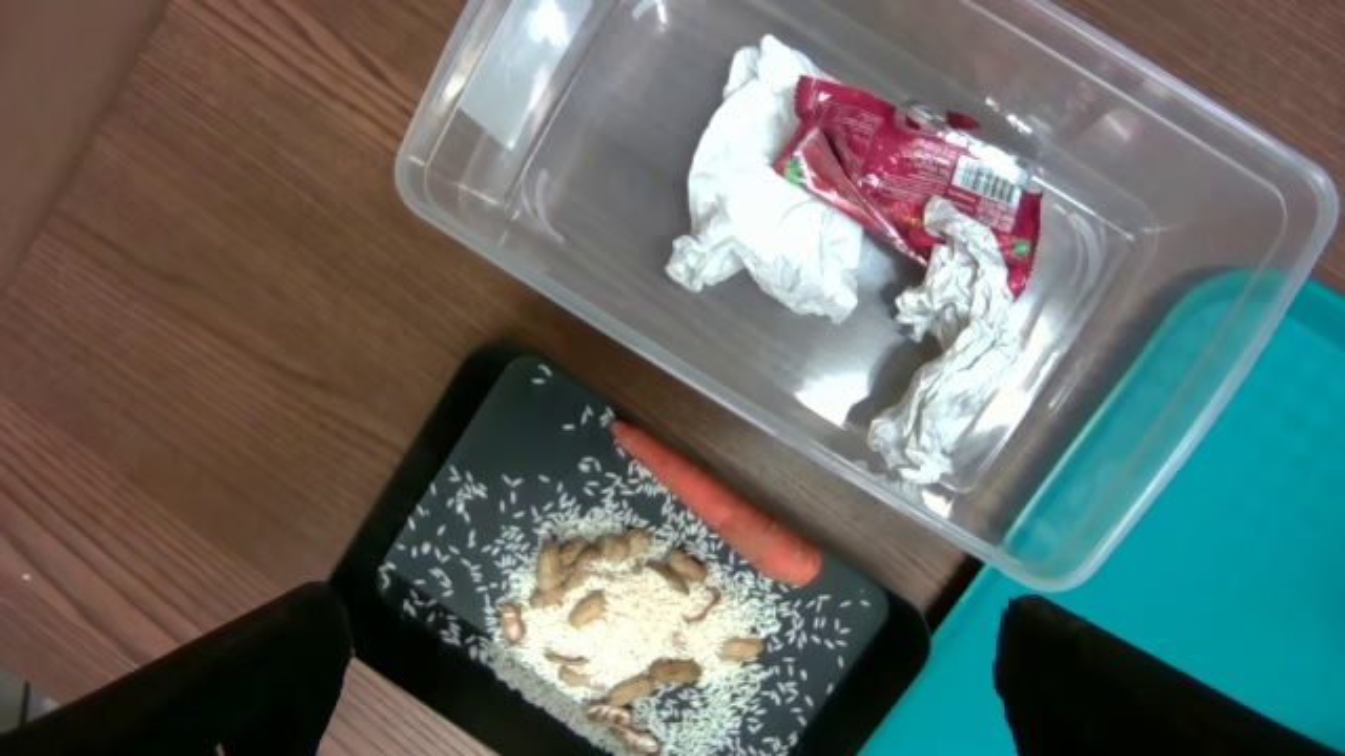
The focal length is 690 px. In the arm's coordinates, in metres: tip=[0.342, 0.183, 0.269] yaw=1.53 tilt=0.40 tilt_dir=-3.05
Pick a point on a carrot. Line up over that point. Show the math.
Carrot: at (782, 555)
Spot straight below the gripper: (699, 415)
Gap right in the image ≈ 0.044 m
Gap up in the image ≈ -0.067 m
Image right, in the arm's axes = (cos(yaw), sin(yaw)) = (cos(1.53), sin(1.53)) = (0.041, 0.999)
Image up, in the arm's axes = (-sin(yaw), cos(yaw)) = (-0.999, 0.041)
Move = gap right × image right + gap up × image up = 0.044 × (0.041, 0.999) + (-0.067) × (-0.999, 0.041) = (0.069, 0.041) m
Goal = tip + move = (0.342, 0.183) + (0.069, 0.041) = (0.411, 0.224) m
Distance to move = √(0.069² + 0.041²) = 0.080 m
Already lined up (within 0.02 m)? 0.080 ≥ 0.02, so no
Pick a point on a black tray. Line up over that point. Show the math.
Black tray: at (534, 402)
Spot straight below the gripper: (699, 415)
Gap right in the image ≈ -0.089 m
Gap up in the image ≈ 0.005 m
Image right, in the arm's axes = (cos(yaw), sin(yaw)) = (cos(1.53), sin(1.53)) = (0.041, 0.999)
Image up, in the arm's axes = (-sin(yaw), cos(yaw)) = (-0.999, 0.041)
Move = gap right × image right + gap up × image up = -0.089 × (0.041, 0.999) + 0.005 × (-0.999, 0.041) = (-0.009, -0.089) m
Goal = tip + move = (0.342, 0.183) + (-0.009, -0.089) = (0.333, 0.094) m
Distance to move = √((-0.009)² + (-0.089)²) = 0.089 m
Already lined up (within 0.02 m)? 0.089 ≥ 0.02, so no
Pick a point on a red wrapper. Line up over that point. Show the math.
Red wrapper: at (871, 158)
Spot straight below the gripper: (699, 415)
Gap right in the image ≈ 0.077 m
Gap up in the image ≈ 0.123 m
Image right, in the arm's axes = (cos(yaw), sin(yaw)) = (cos(1.53), sin(1.53)) = (0.041, 0.999)
Image up, in the arm's axes = (-sin(yaw), cos(yaw)) = (-0.999, 0.041)
Move = gap right × image right + gap up × image up = 0.077 × (0.041, 0.999) + 0.123 × (-0.999, 0.041) = (-0.120, 0.082) m
Goal = tip + move = (0.342, 0.183) + (-0.120, 0.082) = (0.222, 0.265) m
Distance to move = √((-0.120)² + 0.082²) = 0.145 m
Already lined up (within 0.02 m)? 0.145 ≥ 0.02, so no
